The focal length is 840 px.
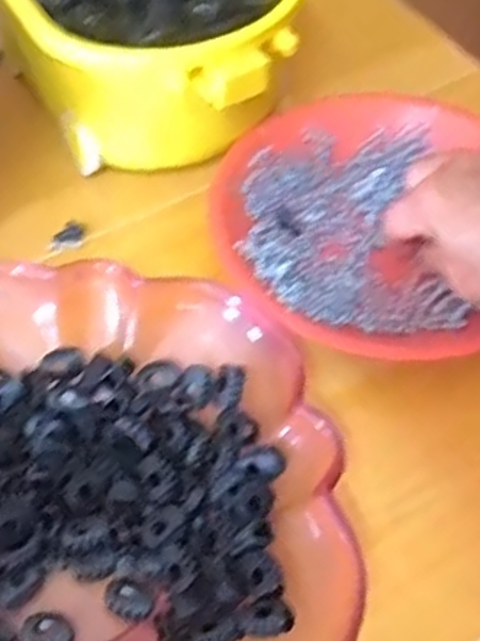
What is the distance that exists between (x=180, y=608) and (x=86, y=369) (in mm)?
127

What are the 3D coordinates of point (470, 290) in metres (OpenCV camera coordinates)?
(0.111, -0.014, 0.419)

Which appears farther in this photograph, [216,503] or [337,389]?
[337,389]

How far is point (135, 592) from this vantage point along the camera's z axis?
1.185 ft

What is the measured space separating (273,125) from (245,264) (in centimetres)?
11.6

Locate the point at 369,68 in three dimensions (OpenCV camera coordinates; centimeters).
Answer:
(9.3, -18.2, 63.0)

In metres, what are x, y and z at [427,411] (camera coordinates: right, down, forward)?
(0.094, 0.046, 0.435)

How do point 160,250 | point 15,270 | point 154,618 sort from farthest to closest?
point 160,250, point 15,270, point 154,618

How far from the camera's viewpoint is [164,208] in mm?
504

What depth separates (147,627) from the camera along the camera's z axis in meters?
0.358

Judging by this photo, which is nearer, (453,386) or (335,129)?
(453,386)

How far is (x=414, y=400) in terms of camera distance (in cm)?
43.5

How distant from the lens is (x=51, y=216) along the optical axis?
514mm

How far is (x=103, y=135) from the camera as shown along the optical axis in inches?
19.50

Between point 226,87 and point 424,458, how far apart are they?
216mm

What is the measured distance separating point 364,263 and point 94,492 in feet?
0.663

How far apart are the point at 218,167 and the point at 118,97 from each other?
7.9cm

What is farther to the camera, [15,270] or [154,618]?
[15,270]

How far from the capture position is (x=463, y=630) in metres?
0.378

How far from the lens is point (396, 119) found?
537 mm

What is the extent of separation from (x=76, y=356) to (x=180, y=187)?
0.471 ft

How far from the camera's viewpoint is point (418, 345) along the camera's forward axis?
44.7cm

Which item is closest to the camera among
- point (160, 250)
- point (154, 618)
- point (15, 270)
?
point (154, 618)
